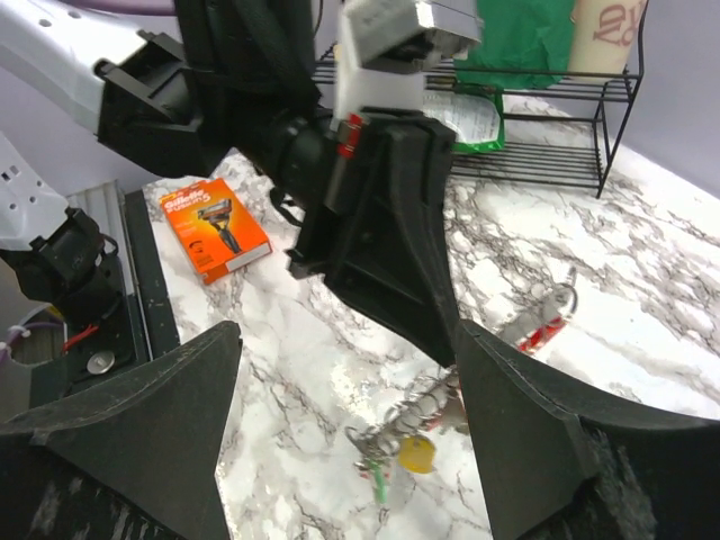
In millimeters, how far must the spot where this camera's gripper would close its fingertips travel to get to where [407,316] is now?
92

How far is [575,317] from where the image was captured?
0.49 meters

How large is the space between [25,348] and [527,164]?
0.72 m

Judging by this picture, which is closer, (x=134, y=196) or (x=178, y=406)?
(x=178, y=406)

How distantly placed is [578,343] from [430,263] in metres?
0.32

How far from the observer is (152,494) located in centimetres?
8.8

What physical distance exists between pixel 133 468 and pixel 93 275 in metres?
0.50

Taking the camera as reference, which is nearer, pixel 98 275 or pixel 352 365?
pixel 352 365

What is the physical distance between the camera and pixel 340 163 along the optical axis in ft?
0.68

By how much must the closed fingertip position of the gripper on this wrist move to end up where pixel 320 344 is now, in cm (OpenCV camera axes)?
(-4.2, 6.1, 34.2)

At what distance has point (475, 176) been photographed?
0.66 meters

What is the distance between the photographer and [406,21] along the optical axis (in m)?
0.17

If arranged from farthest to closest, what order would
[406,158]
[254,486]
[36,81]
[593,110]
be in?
[593,110]
[254,486]
[36,81]
[406,158]

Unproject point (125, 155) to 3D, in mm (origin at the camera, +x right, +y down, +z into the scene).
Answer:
(-155, -76, 286)

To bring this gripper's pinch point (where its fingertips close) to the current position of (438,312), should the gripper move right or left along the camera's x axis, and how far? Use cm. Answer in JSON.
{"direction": "right", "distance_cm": 4.4}

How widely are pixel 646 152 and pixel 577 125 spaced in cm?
11.5

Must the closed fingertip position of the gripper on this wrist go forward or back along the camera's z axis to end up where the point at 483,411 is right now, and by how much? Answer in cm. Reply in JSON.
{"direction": "back", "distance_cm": 3.3}

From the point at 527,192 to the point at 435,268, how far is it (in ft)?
1.53

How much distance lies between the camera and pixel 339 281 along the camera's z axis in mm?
245

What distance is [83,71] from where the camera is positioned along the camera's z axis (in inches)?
9.87

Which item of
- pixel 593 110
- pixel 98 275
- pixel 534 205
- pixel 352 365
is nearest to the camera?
pixel 352 365

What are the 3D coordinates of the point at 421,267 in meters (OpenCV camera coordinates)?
(0.029, -0.003, 0.217)

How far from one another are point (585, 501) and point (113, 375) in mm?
527

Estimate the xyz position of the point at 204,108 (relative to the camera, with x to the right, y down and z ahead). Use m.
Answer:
(-0.094, -0.097, 0.260)

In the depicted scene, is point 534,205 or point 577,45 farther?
point 534,205

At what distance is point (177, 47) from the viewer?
289mm

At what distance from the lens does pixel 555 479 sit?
7.3cm
